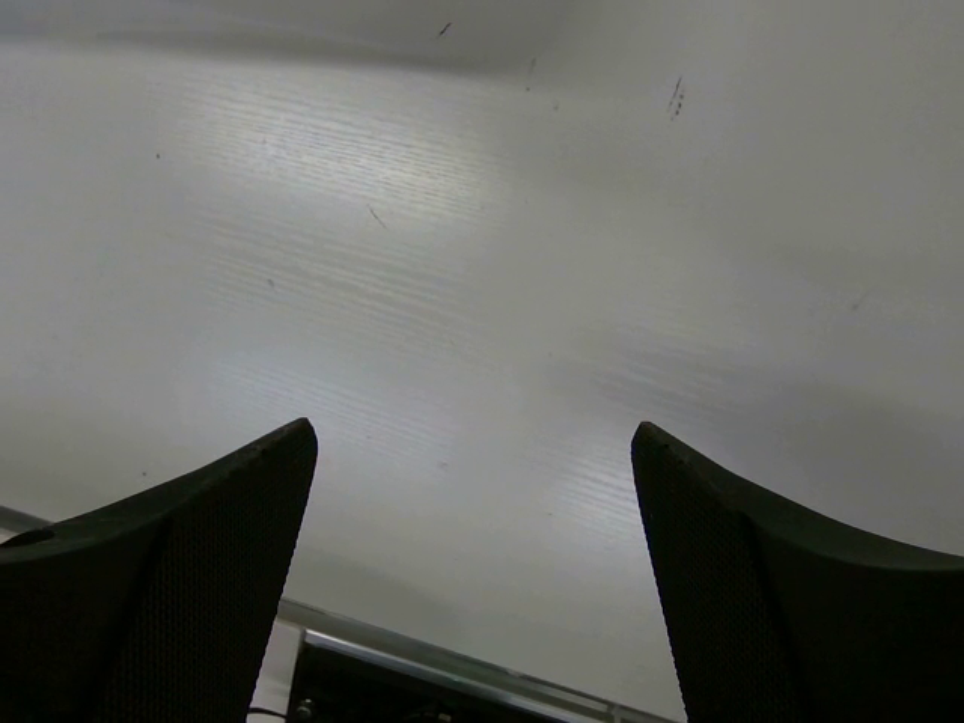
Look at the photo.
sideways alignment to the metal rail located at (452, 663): Left by 2.1 cm
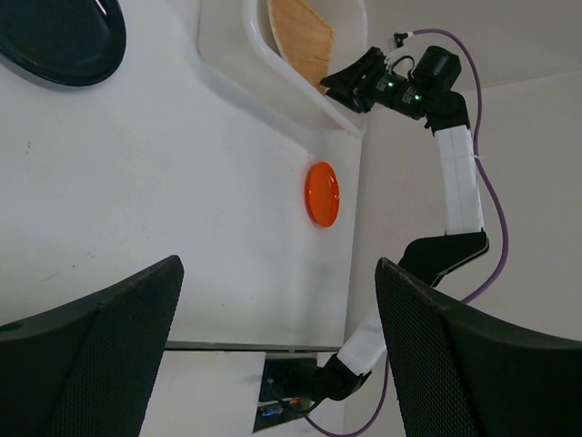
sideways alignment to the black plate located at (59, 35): Left by 22.1 cm
